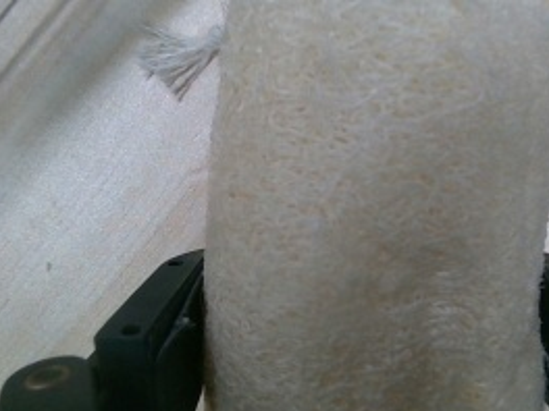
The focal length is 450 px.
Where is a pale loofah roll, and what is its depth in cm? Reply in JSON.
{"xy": [389, 131], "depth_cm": 5.9}
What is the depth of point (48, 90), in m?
0.11
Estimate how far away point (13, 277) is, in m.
0.12
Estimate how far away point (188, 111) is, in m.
0.12
